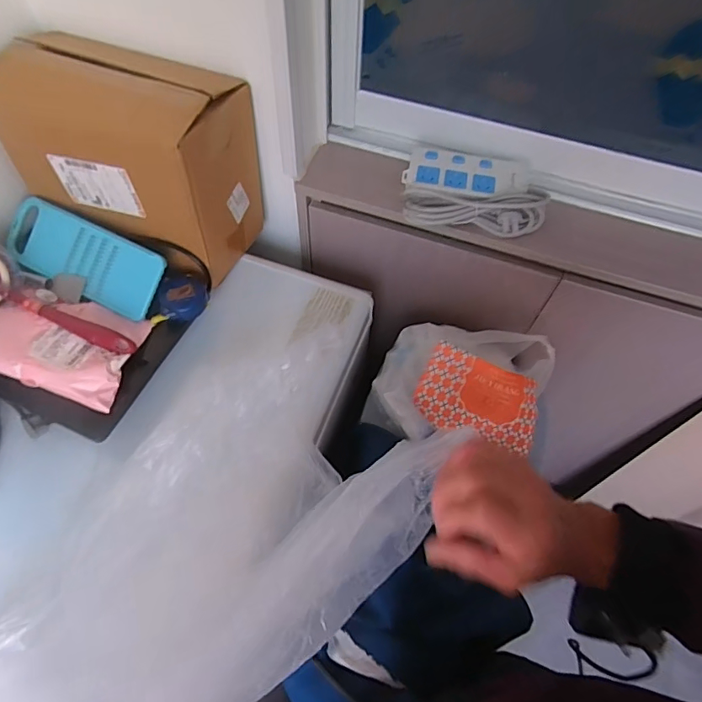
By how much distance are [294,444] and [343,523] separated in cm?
16.8

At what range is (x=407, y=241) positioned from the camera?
78.5cm

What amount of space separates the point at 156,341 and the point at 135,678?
40.2 cm

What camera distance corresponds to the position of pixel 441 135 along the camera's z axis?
0.824 metres

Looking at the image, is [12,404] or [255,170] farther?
[255,170]

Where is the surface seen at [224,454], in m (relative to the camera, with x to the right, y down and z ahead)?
(-0.156, 0.127, 0.596)

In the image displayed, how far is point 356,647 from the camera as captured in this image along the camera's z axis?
2.337 feet

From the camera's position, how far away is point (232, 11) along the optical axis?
599 millimetres

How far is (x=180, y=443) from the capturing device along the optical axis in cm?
59.9

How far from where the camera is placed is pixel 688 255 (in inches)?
29.67

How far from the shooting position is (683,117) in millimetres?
681

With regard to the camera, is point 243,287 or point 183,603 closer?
point 183,603

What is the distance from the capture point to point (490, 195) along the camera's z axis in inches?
28.48

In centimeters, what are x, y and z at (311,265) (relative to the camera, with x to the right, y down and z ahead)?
(-7.6, -16.5, 93.3)

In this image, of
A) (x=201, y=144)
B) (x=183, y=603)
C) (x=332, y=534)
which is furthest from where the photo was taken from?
(x=201, y=144)

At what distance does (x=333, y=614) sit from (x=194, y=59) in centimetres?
72.7

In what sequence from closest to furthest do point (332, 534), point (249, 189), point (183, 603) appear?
point (332, 534), point (183, 603), point (249, 189)

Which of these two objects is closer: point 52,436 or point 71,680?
point 71,680

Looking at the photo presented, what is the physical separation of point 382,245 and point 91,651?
668 millimetres

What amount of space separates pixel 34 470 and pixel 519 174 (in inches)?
32.02

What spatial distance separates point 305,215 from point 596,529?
2.111ft

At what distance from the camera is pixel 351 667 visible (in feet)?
2.349

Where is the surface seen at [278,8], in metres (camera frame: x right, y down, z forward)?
(-0.086, -0.405, 0.572)
